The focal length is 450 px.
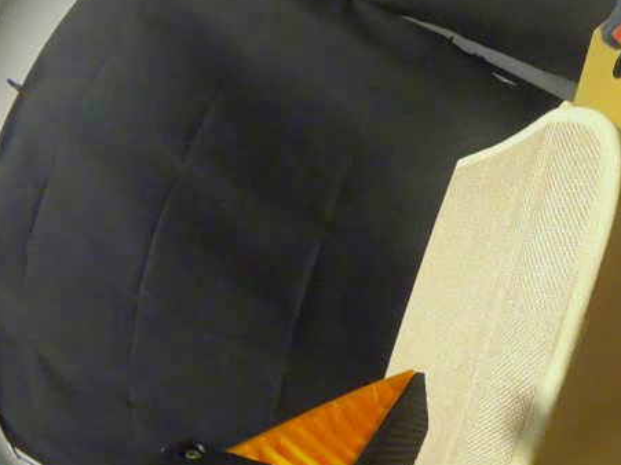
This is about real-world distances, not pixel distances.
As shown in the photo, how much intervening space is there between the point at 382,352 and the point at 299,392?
0.734 ft

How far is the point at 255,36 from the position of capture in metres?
1.003

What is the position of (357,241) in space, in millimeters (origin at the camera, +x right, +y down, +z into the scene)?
(99, 21, 962)

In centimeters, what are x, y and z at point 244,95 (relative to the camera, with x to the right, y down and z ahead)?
(-17.5, -34.0, 100.3)

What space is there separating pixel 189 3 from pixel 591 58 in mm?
993

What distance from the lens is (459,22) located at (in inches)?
33.67

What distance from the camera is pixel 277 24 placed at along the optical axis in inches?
39.12

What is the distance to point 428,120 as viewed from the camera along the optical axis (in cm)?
93.6

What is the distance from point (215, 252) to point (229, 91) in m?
0.403

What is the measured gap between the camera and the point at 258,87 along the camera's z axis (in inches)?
39.31

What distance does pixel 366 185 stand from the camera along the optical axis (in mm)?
959

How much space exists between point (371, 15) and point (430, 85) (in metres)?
0.253

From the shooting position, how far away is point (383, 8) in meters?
0.954

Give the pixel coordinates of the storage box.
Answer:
(579, 301)

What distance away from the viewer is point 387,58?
3.124ft
